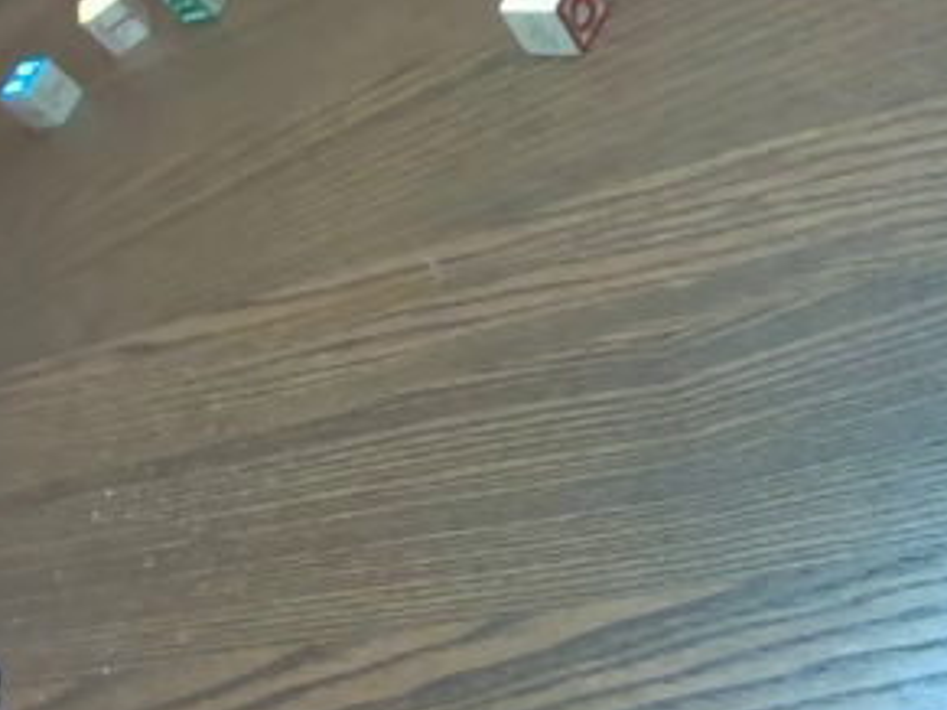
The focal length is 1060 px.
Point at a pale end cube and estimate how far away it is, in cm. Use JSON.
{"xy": [554, 8], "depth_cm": 43.9}
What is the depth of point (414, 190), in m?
0.46
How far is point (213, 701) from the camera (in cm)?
36.6
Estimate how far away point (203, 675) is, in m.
0.37
